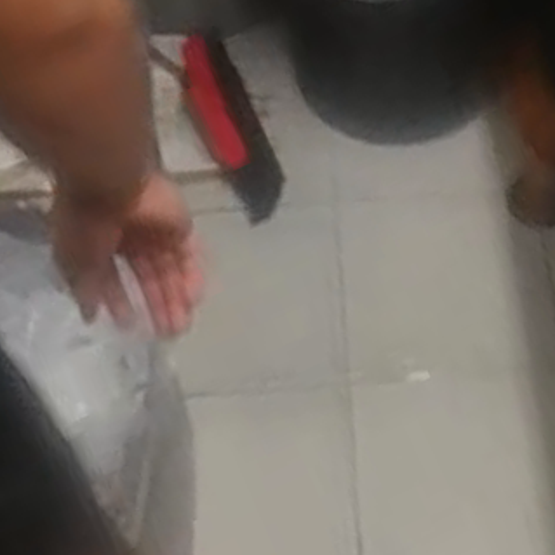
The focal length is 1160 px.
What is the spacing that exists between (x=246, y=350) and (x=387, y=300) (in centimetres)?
23.1

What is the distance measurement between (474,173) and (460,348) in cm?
28.4

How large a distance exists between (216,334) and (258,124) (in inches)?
13.78

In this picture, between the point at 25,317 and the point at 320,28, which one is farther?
the point at 320,28

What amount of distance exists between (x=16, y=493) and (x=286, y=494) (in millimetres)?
1165

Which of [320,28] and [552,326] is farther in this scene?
[320,28]

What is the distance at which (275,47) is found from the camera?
2036 millimetres

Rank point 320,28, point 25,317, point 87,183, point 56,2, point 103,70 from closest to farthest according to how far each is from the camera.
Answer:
point 56,2 < point 103,70 < point 87,183 < point 25,317 < point 320,28

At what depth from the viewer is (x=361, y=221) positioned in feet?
5.887

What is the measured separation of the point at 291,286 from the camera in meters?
1.754

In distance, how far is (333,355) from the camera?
168.5 cm

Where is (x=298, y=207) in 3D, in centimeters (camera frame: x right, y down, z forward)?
(3.3, -11.0, 182.0)

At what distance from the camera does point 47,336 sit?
1.120 meters

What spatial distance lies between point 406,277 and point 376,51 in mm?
463

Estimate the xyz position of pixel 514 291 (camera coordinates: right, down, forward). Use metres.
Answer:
(0.358, 0.021, 1.727)

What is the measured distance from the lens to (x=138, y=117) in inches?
22.23

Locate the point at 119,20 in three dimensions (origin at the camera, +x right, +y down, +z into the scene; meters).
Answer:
(-0.065, -0.106, 0.482)

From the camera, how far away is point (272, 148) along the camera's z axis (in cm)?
182.3

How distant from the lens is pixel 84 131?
55.8 cm

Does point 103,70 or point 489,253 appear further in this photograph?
point 489,253

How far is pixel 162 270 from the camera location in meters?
0.819

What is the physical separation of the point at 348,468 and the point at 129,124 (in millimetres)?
1161

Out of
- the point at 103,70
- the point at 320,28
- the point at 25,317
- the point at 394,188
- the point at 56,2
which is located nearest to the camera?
the point at 56,2
